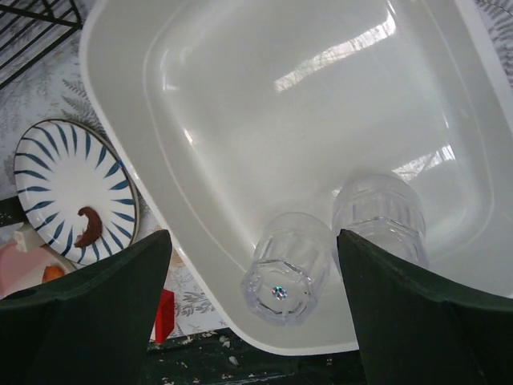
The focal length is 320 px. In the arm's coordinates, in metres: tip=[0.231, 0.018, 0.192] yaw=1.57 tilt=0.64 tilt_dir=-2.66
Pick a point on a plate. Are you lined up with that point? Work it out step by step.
Plate: at (68, 170)
Spot straight below the gripper: (314, 162)
Error right in the image: about -0.324 m
Error up in the image: about -0.033 m
Image right, in the arm's axes = (cos(yaw), sin(yaw)) = (cos(1.57), sin(1.57)) = (0.001, 1.000)
Image up, in the arm's axes = (-sin(yaw), cos(yaw)) = (-1.000, 0.001)
Move = error right * image right + error up * image up = -0.324 * (0.001, 1.000) + (-0.033) * (-1.000, 0.001) = (0.033, -0.324) m
Target = tip + move = (0.231, 0.018) + (0.033, -0.324) = (0.264, -0.306) m
Distance to move = sqrt(0.033^2 + (-0.324)^2) = 0.326 m
Lined up (within 0.02 m)? 0.326 >= 0.02, so no
